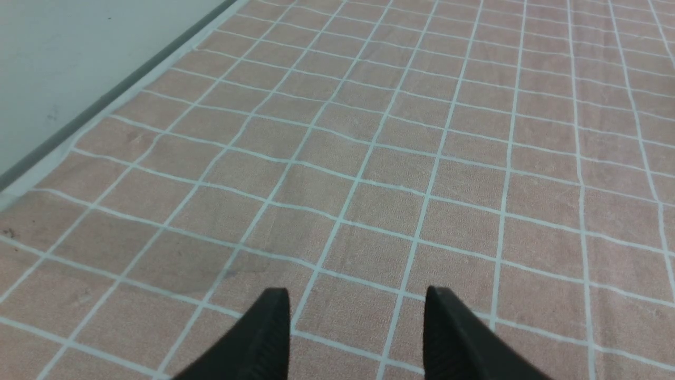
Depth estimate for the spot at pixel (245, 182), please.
298 millimeters
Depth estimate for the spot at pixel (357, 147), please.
328 millimeters
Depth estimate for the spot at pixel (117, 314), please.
227 millimeters
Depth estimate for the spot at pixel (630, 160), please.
336 millimeters
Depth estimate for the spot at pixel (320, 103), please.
365 millimeters
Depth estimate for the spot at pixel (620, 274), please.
261 millimeters
